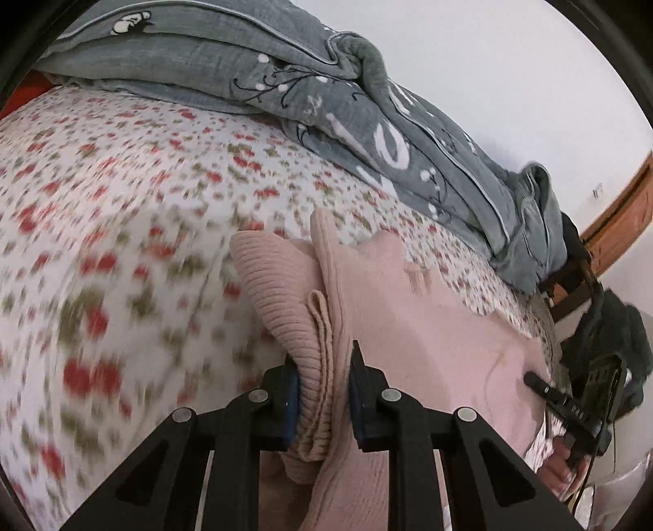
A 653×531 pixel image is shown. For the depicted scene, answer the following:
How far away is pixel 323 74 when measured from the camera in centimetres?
31.3

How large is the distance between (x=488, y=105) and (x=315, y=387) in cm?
94.3

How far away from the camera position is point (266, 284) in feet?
0.374

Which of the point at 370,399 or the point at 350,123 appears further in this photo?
the point at 350,123

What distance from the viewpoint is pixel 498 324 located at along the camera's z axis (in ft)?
0.996

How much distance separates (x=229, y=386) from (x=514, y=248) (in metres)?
0.732

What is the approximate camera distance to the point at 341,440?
9.0cm

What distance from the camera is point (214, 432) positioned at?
0.210 ft

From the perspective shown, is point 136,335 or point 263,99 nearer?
point 136,335

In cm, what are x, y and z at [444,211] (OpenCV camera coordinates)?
(26.9, -16.0, 49.5)

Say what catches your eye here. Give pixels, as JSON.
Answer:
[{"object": "pink knit garment", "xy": [408, 327]}]

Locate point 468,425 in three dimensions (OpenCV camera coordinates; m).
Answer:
(0.047, 0.045, 0.061)

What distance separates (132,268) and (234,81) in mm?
326

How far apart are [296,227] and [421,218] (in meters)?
0.312

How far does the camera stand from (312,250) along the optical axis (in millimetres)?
146

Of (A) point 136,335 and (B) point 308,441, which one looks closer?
(B) point 308,441

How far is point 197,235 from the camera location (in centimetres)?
18.4

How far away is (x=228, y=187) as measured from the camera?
23.9 centimetres
